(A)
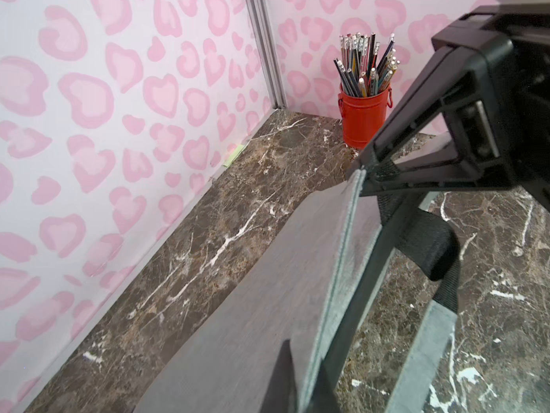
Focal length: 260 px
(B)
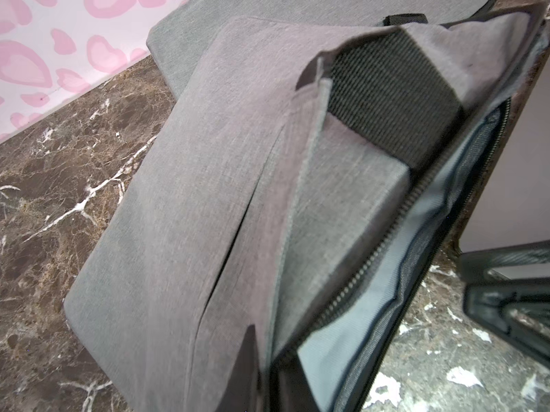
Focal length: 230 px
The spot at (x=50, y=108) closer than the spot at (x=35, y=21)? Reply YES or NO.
NO.

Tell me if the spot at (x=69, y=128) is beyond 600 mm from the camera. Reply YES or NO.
NO.

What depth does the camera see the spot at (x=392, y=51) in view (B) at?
The depth of the spot at (x=392, y=51) in view (B) is 77 mm.

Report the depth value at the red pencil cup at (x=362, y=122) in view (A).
The red pencil cup at (x=362, y=122) in view (A) has a depth from the camera of 514 mm.

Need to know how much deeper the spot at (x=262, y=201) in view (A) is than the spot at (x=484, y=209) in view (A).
Relative to the spot at (x=484, y=209) in view (A), the spot at (x=262, y=201) in view (A) is further back by 130 mm.

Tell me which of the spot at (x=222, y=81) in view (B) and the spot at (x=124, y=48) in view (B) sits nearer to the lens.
Of the spot at (x=222, y=81) in view (B) and the spot at (x=124, y=48) in view (B), the lower depth value goes to the spot at (x=222, y=81) in view (B).

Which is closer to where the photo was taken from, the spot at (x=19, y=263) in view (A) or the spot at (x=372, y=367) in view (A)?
Measured from the camera, the closer of the spot at (x=19, y=263) in view (A) and the spot at (x=372, y=367) in view (A) is the spot at (x=372, y=367) in view (A).

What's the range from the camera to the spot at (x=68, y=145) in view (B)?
The estimated depth of the spot at (x=68, y=145) in view (B) from the camera is 366 mm.

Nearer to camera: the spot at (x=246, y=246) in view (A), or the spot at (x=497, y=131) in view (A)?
Comparing how far the spot at (x=246, y=246) in view (A) and the spot at (x=497, y=131) in view (A) are from the camera, the nearer is the spot at (x=497, y=131) in view (A).

